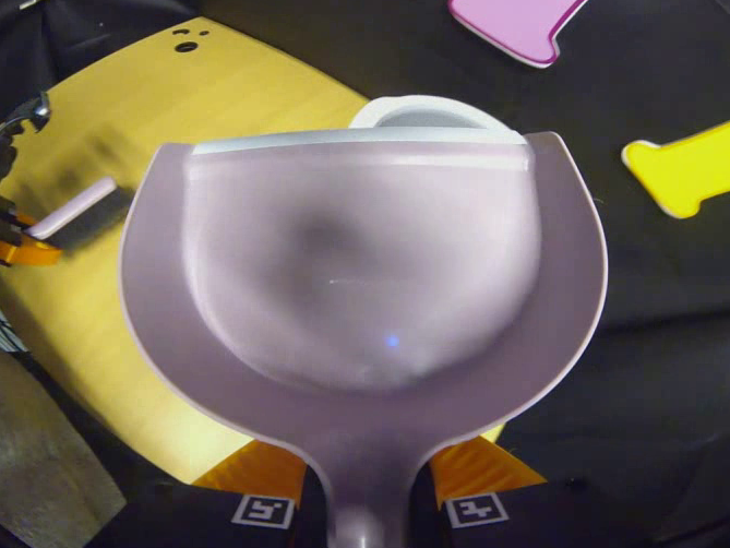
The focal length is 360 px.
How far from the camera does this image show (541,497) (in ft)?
0.21

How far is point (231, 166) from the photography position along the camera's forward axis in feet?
0.55

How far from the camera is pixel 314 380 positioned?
0.15 meters

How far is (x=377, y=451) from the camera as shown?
0.346 feet

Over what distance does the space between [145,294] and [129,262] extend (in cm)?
1.8

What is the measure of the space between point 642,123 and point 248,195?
47.1cm

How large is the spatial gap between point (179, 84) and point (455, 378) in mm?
747

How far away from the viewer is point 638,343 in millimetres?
531

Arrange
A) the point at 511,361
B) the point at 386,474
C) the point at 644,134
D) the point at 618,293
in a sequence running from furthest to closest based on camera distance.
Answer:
1. the point at 618,293
2. the point at 644,134
3. the point at 511,361
4. the point at 386,474

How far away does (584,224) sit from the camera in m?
0.14

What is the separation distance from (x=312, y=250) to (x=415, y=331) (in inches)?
2.60

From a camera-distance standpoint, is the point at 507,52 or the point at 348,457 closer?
the point at 348,457

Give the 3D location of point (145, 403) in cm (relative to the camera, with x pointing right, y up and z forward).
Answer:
(-26.8, -18.3, 34.0)

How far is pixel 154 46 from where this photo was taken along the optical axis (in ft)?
1.81

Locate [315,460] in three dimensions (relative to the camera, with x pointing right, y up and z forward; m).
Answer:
(-0.016, -0.068, 0.098)

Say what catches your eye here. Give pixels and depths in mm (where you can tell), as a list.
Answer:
- broom [75,209]
- lilac plastic dustpan [365,272]: 168 mm
- worktop [124,130]: 464 mm

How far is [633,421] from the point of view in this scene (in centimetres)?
46.1

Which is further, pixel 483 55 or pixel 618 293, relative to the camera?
pixel 618 293
